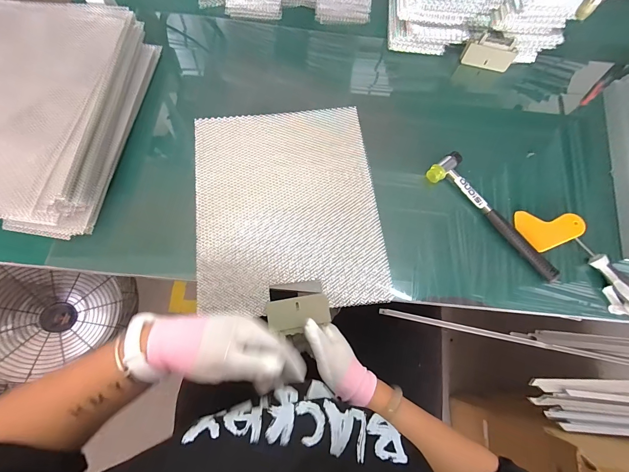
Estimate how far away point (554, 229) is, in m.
0.478
